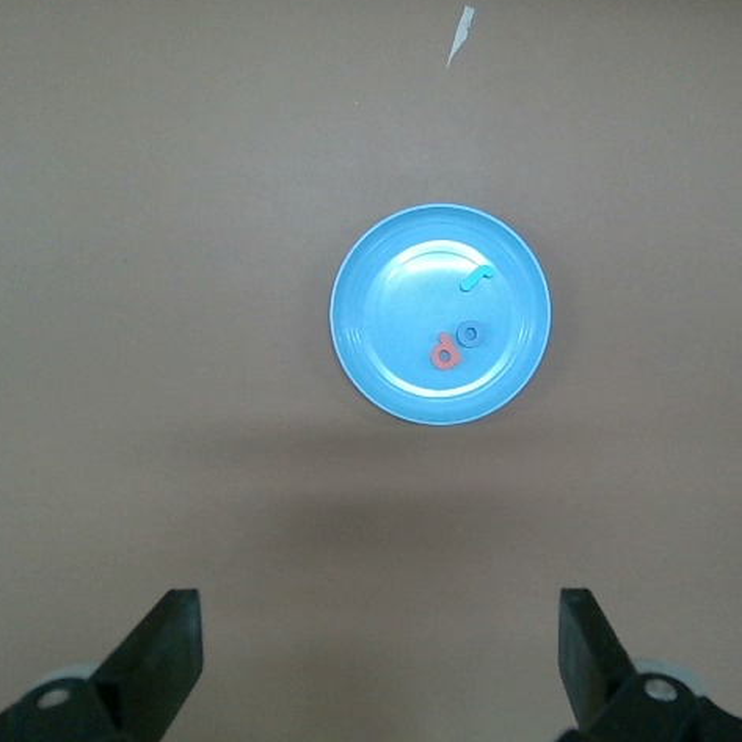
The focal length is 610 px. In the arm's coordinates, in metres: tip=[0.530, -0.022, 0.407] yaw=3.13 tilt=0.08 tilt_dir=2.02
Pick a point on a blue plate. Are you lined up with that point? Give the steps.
Blue plate: pixel (441, 306)
Where the gripper would land: (393, 369)
Gap right in the image: about 0.046 m
Gap up in the image: about 0.057 m
Image right, in the arm's axes = (cos(yaw), sin(yaw)) = (cos(3.13), sin(3.13)) = (-1.000, 0.012)
Image up, in the arm's axes = (-sin(yaw), cos(yaw)) = (-0.012, -1.000)
Move = gap right * image right + gap up * image up = 0.046 * (-1.000, 0.012) + 0.057 * (-0.012, -1.000) = (-0.047, -0.056) m
Target = tip + move = (0.530, -0.022) + (-0.047, -0.056) = (0.483, -0.078) m
Length of the move = sqrt((-0.047)^2 + (-0.056)^2) = 0.073 m
Lined up (within 0.02 m)? 0.073 >= 0.02, so no
